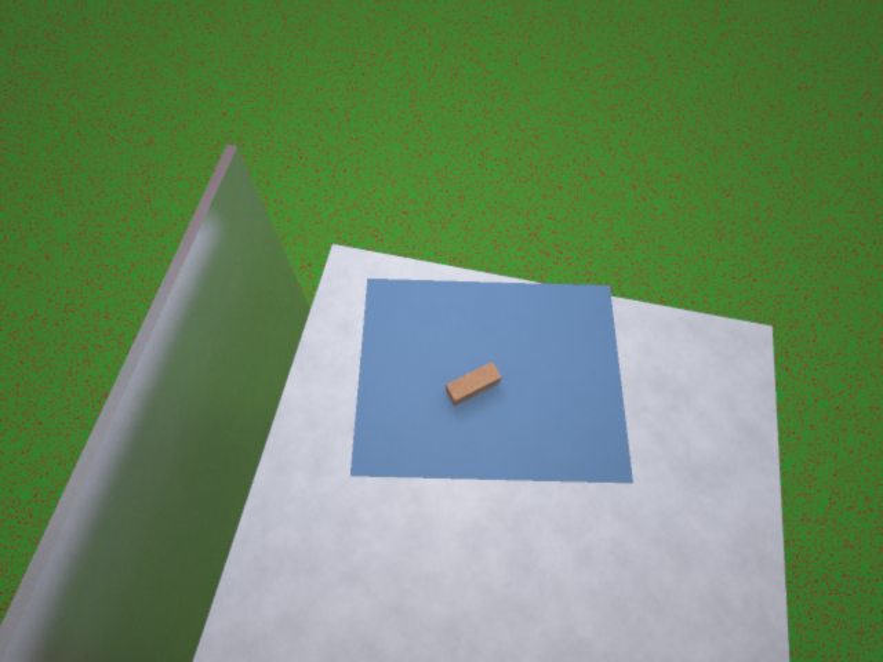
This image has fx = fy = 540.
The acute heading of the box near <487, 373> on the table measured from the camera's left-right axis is 28°.
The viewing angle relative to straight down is 24°.
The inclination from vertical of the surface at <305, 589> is 90°.
